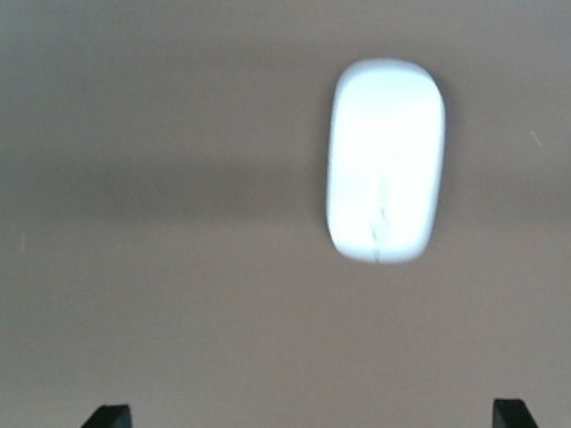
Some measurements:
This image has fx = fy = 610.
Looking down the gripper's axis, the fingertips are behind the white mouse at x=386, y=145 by 0.173 m.
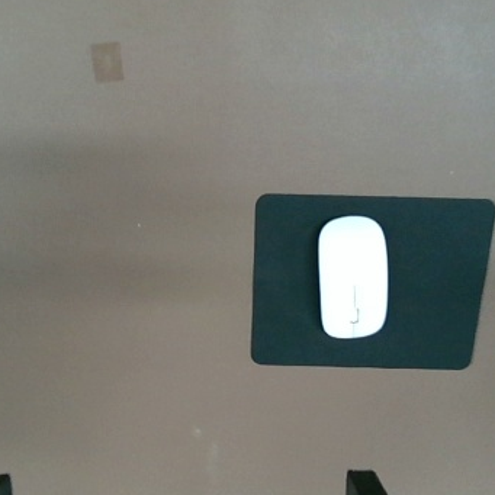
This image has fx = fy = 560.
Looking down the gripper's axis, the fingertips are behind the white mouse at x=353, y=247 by 0.320 m.
